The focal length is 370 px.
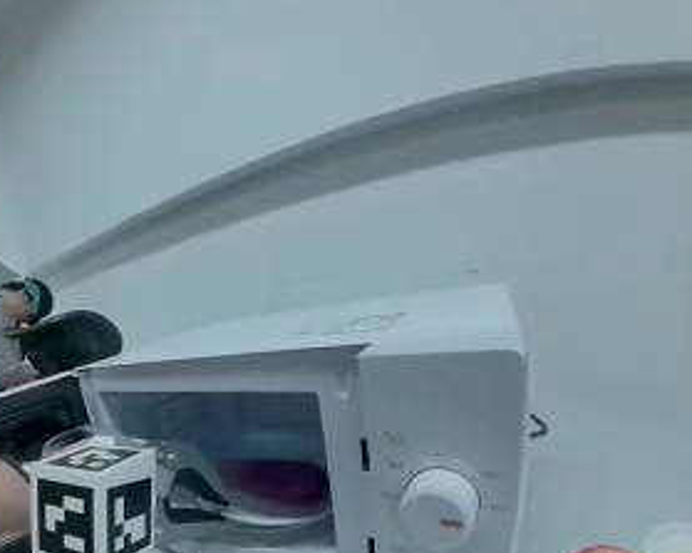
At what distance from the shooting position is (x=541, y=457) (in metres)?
0.54

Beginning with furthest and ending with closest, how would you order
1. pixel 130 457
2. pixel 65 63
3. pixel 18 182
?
pixel 18 182, pixel 65 63, pixel 130 457

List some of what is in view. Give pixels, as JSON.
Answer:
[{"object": "eggplant", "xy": [276, 484]}]

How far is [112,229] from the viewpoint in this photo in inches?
62.37

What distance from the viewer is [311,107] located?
1.25 metres

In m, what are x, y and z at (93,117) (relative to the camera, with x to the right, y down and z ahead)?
(-1.094, -0.826, 1.512)

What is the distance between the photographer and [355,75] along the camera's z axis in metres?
1.20

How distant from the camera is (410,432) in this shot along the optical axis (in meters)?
0.19

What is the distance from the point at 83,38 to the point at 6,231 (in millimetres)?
1259

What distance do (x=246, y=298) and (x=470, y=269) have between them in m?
0.84

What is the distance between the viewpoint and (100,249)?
5.752 feet

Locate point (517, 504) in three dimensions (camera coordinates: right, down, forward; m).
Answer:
(0.093, 0.105, 0.173)

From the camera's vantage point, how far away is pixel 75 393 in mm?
329

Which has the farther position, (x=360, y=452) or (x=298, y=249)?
(x=298, y=249)

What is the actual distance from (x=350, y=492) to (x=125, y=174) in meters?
1.69

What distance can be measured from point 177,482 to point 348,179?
4.052 feet

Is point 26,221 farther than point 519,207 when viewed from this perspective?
Yes

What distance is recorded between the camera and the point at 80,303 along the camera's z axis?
6.112 ft
